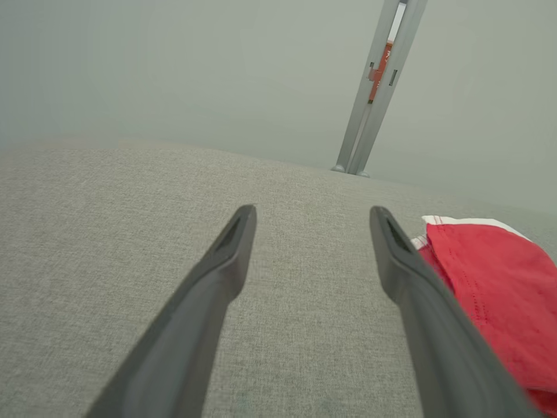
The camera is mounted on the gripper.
Does the garment seen at x=501, y=302 appear deeper in the image than point x=40, y=149? (Y/N) N.
Which of point x=433, y=45 or point x=17, y=91 is the shorter distance from the camera? point x=433, y=45
Please report the distance between the lens and point x=57, y=395. I need it in cm. Digits only. 15.6
Quick check: how far is the garment seen at x=501, y=302 from point x=1, y=36? I need it in cm. Digits only. 97.2
Is the distance from the camera to point x=498, y=175 greater than the distance to point x=1, y=36? (Y/N) Y.
Based on this photo, what's the distance between point x=40, y=149 and point x=433, y=45? I need it in cm. Digits only. 71.7
So how far away from us is point x=312, y=182 in this picture? I need it in cm. Digits only. 38.2
In three-dimensional space, how far apart are point x=498, y=175 and point x=312, y=182? I need it in cm. Digits only. 66.7
